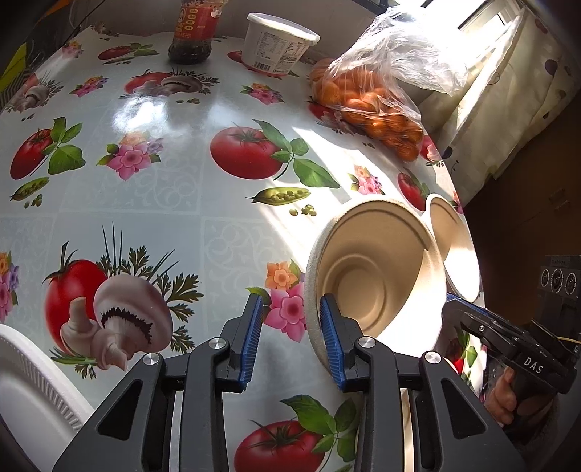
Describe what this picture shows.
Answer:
Black gripper fingers reach toward a tilted, light-coloured bowl, with a bag of orange fruit, a jar and a white tub farther back.
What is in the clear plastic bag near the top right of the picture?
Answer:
Small orange fruits
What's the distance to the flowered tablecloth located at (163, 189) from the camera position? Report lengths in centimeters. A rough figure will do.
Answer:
14 cm.
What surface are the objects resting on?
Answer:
They are on a table with a white covering printed with tomatoes, mushrooms and flowers.
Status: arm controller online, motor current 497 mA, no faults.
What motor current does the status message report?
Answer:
497 mA
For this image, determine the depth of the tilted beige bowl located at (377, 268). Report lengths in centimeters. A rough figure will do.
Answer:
17 cm.
